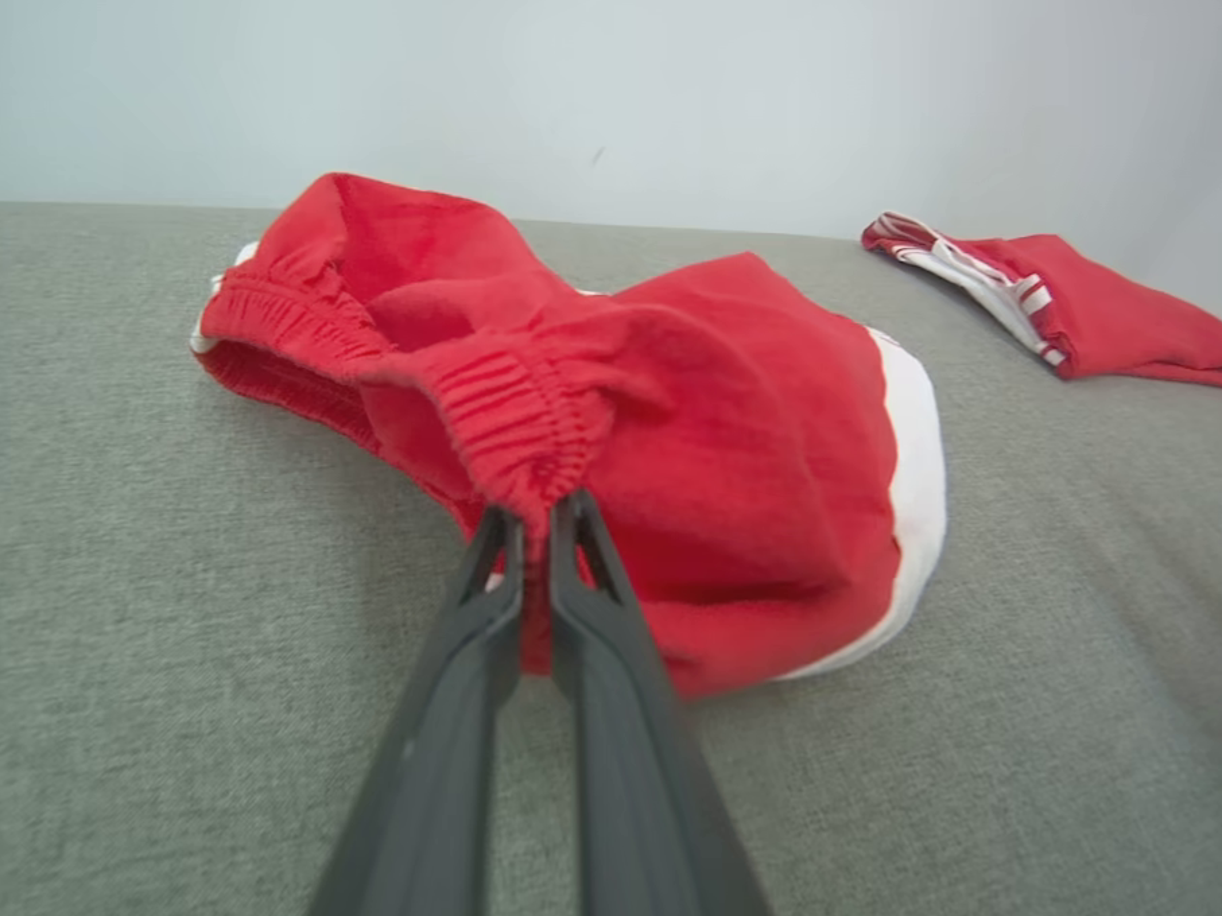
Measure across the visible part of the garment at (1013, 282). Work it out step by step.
Physical size ≈ 22.5 cm
Endpoints: (882, 216), (1212, 384)
Size in pixels = sqrt((1212 - 882)^2 + (384 - 216)^2) = 370 px
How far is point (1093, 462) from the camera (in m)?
0.279
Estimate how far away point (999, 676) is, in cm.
19.2
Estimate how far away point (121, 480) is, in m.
0.184
